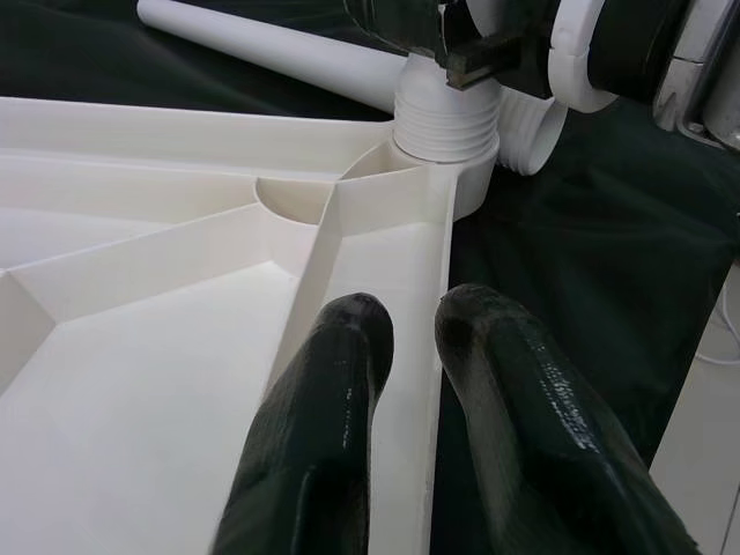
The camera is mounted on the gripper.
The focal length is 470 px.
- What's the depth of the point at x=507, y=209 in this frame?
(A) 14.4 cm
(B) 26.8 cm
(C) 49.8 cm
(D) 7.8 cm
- B
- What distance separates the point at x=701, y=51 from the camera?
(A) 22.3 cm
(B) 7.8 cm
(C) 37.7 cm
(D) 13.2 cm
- D
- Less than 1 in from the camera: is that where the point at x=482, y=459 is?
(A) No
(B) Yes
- A
